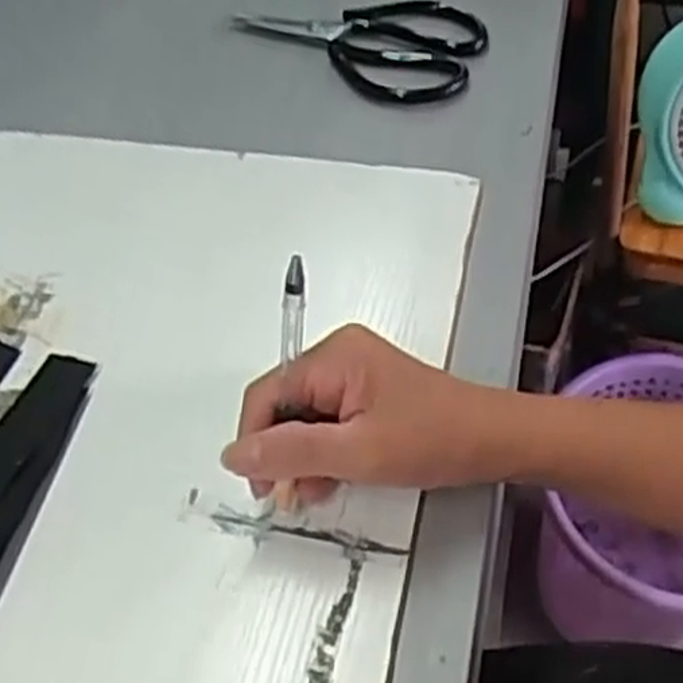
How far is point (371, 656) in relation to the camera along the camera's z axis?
1.397 ft

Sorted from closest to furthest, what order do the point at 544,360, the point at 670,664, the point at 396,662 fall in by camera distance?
1. the point at 396,662
2. the point at 670,664
3. the point at 544,360

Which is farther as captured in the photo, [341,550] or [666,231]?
[666,231]

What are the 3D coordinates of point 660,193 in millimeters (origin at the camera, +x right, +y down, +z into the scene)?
(316, -146, 960)

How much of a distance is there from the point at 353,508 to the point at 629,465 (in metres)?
0.13

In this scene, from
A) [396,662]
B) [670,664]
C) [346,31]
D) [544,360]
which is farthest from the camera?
[544,360]

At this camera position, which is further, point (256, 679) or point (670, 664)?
point (670, 664)

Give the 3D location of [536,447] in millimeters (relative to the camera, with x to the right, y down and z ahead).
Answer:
(87, 47, 444)

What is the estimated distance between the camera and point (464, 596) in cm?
44.5

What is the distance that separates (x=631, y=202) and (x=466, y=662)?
25.82 inches

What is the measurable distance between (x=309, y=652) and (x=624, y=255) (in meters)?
0.68

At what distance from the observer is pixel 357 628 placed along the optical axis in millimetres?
433

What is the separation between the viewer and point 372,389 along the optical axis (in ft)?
1.41

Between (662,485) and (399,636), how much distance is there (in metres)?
0.14

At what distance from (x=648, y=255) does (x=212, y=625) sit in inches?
26.14

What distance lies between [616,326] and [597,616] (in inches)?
12.13

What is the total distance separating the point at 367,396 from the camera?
0.43 meters

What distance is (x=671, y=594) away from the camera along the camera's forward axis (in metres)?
0.90

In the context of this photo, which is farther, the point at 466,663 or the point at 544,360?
the point at 544,360

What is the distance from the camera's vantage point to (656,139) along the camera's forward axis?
926 mm

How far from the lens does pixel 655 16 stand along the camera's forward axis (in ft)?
5.84

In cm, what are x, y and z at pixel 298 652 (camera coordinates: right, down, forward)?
(-1.7, 12.8, 43.0)

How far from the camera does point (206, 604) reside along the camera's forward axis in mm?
456
